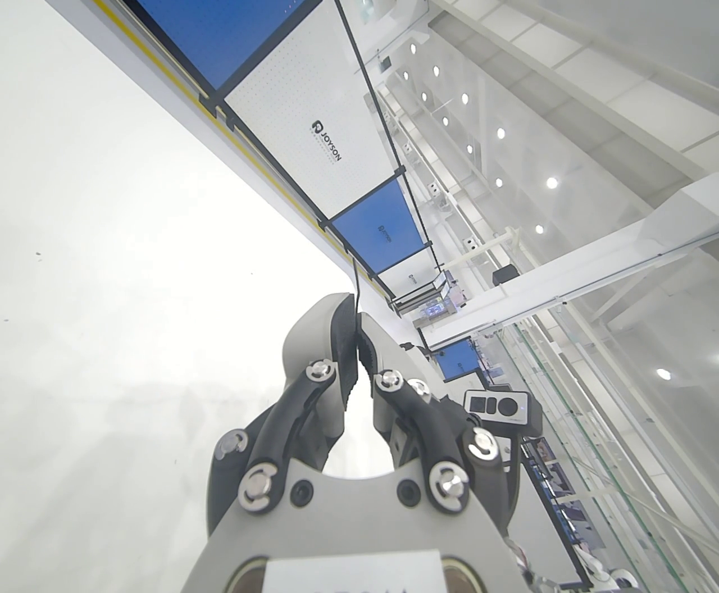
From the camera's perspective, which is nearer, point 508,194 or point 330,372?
point 330,372

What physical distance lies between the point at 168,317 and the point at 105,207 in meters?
0.106

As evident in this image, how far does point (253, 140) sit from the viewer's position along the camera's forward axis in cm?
183.8

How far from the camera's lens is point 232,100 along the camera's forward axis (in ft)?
5.286

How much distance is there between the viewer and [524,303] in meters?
3.256

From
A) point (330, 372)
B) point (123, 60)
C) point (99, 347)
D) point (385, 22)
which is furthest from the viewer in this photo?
point (385, 22)

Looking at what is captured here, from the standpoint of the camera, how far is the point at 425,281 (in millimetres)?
4273

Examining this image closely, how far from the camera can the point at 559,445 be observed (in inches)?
168.95

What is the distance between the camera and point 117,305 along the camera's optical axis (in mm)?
193

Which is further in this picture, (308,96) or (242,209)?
(308,96)

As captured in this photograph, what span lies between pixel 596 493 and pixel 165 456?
6.118 metres

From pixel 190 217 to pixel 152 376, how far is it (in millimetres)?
196

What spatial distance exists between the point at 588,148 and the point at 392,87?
423.4 centimetres

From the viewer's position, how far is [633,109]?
2.153 metres

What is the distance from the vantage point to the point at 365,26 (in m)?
4.060

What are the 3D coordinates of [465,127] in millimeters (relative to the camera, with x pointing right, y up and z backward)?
(1987, 3273, -4483)

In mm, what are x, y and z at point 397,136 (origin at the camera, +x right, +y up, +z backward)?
(904, 3562, -5151)
